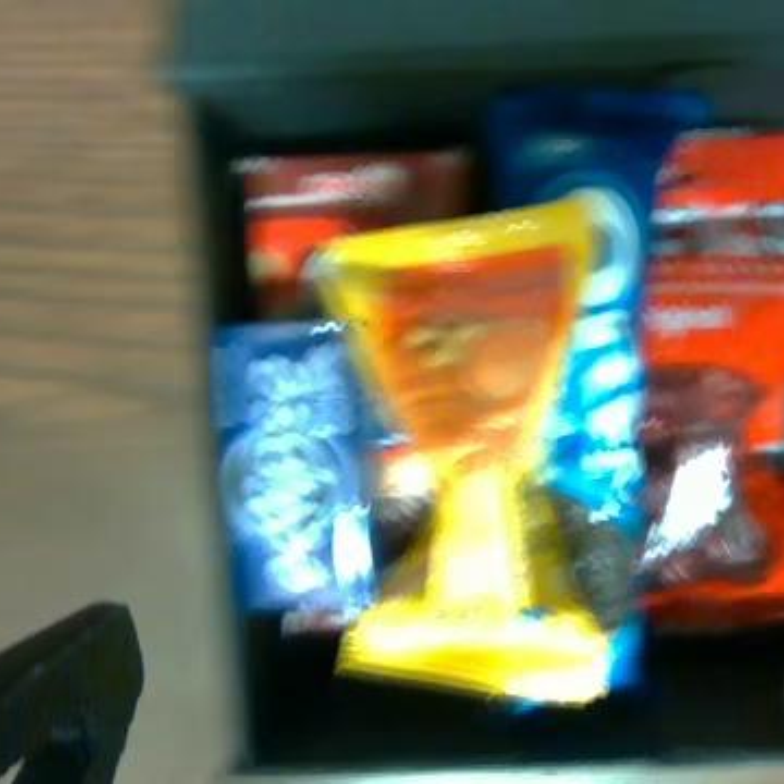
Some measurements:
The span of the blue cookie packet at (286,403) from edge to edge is 1.5in.
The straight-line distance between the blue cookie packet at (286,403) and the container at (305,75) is 3.1in.
